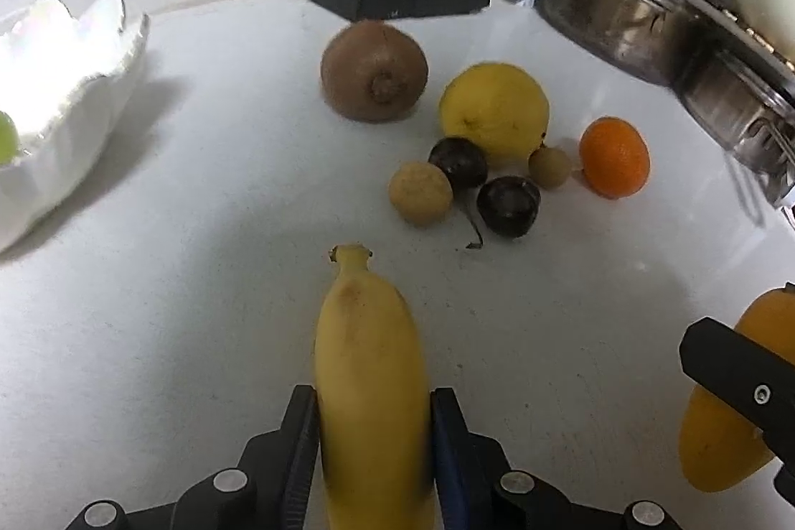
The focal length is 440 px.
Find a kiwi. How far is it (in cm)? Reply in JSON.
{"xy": [376, 70], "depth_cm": 19.7}
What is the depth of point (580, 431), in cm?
14.7
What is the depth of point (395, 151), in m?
0.22
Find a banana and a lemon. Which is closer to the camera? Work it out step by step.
Banana: pixel (372, 385), depth ≈ 10.6 cm
Lemon: pixel (495, 106), depth ≈ 18.6 cm
Depths: 10.6 < 18.6
Closer: banana
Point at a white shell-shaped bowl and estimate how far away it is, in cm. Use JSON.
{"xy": [64, 74], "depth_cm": 18.5}
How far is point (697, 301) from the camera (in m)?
0.20
